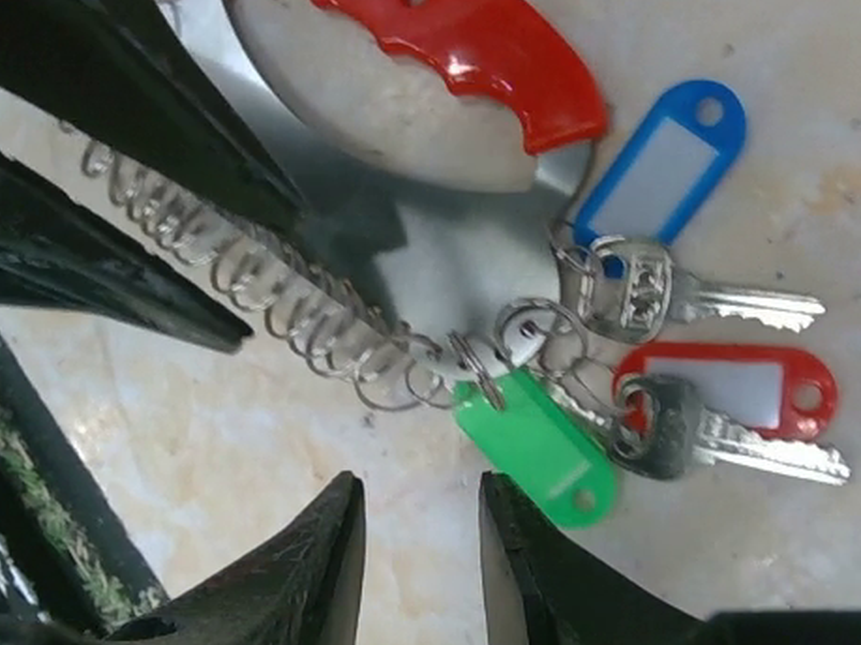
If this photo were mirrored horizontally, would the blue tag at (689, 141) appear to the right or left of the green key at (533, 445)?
left
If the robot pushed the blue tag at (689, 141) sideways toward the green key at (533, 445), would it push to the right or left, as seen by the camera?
left
